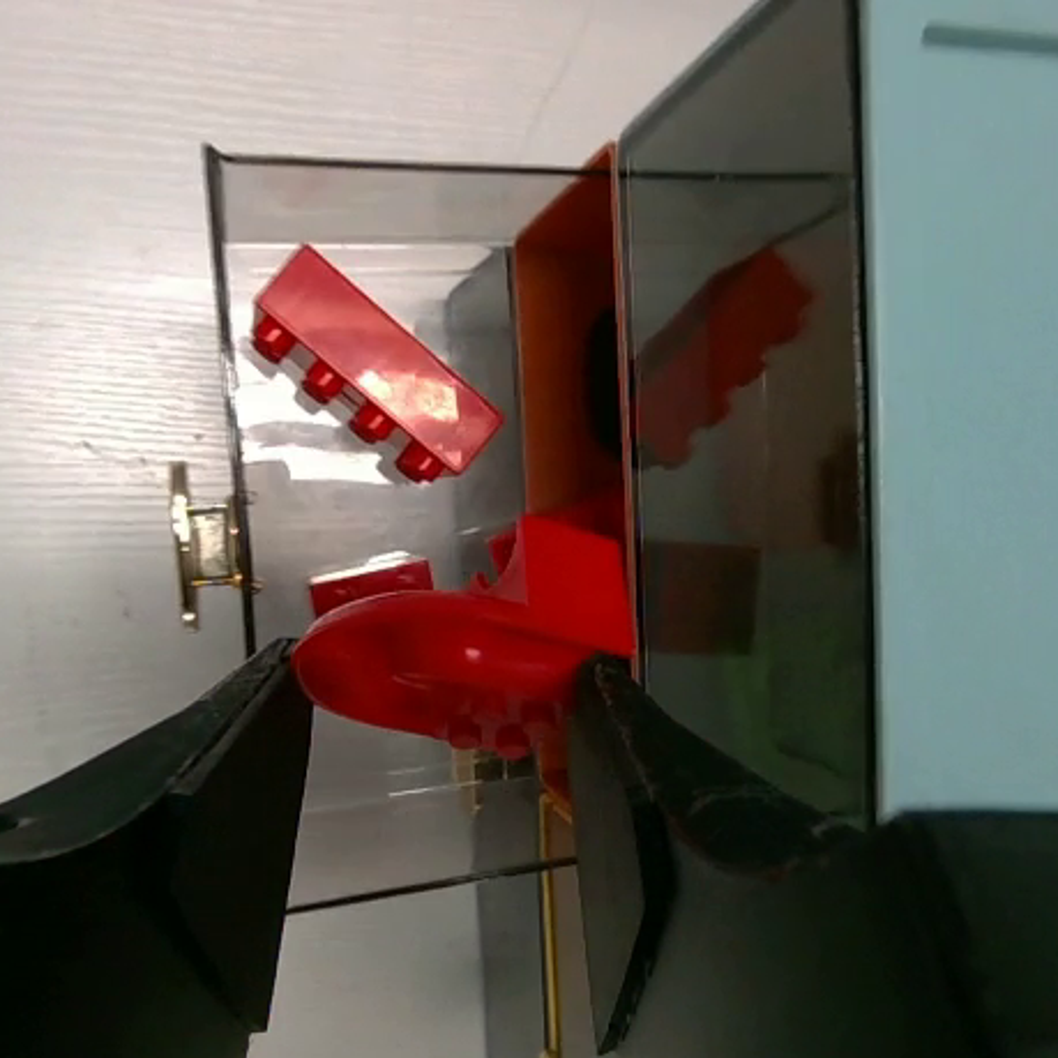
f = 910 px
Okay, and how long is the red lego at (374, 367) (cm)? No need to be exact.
Looks like 6 cm.
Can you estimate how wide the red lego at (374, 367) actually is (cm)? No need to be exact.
It measures about 2 cm.
